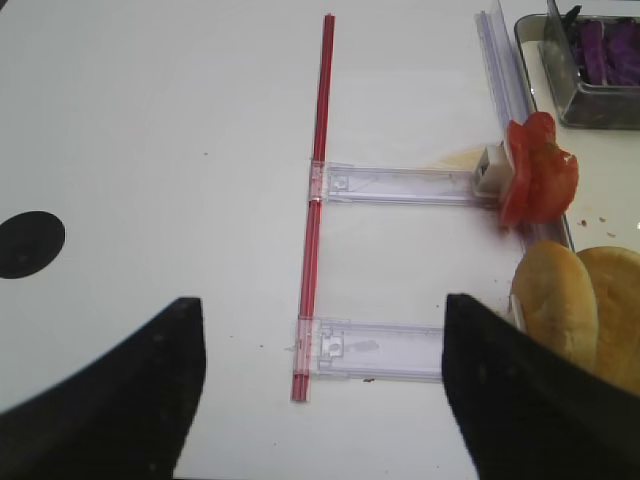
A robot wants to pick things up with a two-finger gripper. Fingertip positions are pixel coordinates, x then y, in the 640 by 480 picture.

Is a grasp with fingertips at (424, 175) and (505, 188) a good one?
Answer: No

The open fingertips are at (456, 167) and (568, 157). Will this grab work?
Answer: Yes

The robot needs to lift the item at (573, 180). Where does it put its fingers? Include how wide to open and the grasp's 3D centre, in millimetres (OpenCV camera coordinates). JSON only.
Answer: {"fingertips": [[490, 135], [575, 218]], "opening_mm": 90, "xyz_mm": [157, -32, 369]}

